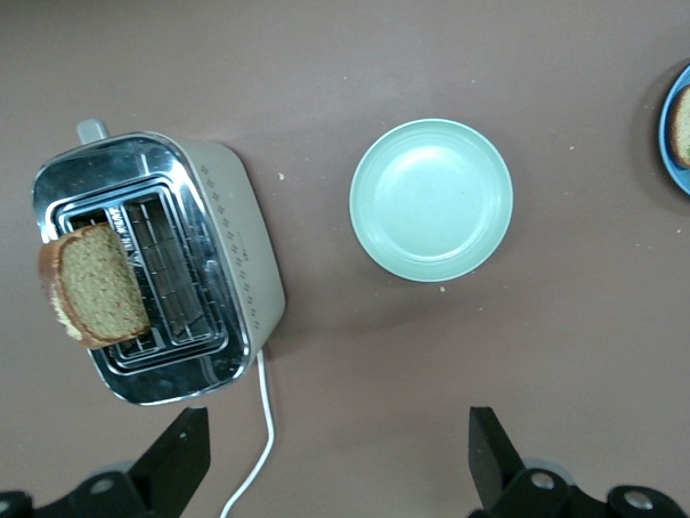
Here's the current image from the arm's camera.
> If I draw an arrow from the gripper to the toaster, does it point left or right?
left
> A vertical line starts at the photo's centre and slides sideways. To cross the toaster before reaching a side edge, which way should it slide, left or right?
left
